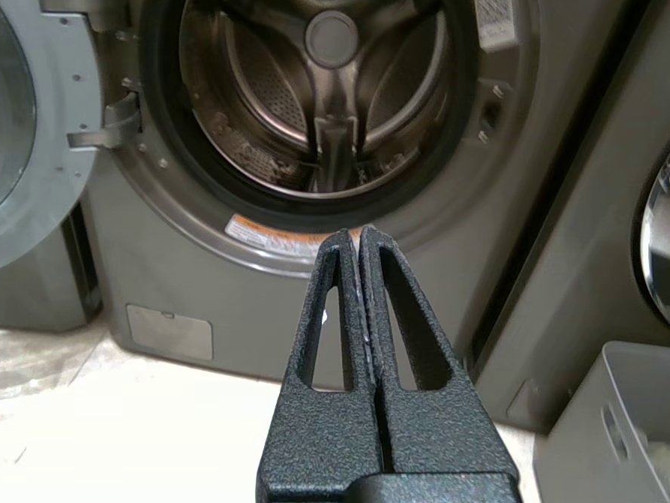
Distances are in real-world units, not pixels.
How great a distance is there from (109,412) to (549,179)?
2.753 ft

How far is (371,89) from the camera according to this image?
3.838 feet

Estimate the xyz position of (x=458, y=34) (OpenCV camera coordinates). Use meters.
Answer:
(0.154, -0.270, 0.621)

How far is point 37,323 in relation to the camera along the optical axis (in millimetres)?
965

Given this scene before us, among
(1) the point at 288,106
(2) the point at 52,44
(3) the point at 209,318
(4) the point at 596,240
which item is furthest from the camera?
(1) the point at 288,106

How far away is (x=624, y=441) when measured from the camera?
663mm

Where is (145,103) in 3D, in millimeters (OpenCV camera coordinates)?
(-270, -211, 689)

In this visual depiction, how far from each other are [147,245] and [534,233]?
0.618 metres

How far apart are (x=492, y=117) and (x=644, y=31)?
0.185m

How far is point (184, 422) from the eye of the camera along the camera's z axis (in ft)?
2.902

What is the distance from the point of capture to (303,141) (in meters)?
1.223

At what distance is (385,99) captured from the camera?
1.177 metres

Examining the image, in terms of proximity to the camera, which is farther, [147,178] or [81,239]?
[81,239]

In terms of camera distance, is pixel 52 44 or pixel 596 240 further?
pixel 596 240

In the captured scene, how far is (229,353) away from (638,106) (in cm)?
75.2

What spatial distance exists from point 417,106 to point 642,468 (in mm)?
822

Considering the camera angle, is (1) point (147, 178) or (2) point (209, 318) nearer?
(1) point (147, 178)

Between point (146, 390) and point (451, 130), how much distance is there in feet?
2.363

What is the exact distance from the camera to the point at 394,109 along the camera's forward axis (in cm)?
118.1

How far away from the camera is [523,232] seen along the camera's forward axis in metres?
0.770

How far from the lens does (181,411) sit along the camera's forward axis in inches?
35.44

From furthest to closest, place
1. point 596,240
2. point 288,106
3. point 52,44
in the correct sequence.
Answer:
point 288,106, point 596,240, point 52,44

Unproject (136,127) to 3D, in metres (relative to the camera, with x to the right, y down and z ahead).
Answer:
(-0.286, -0.180, 0.699)
